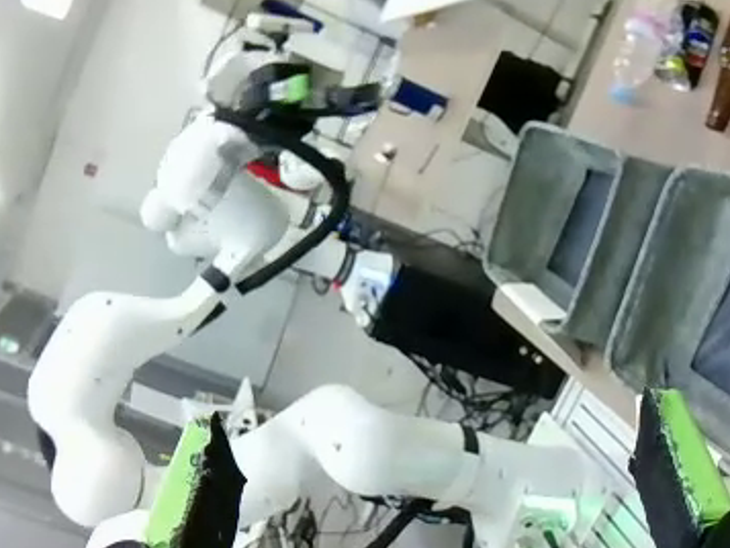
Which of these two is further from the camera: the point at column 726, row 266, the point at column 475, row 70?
The point at column 475, row 70.
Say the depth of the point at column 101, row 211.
5.24 m.
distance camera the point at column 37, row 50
3.91 m.
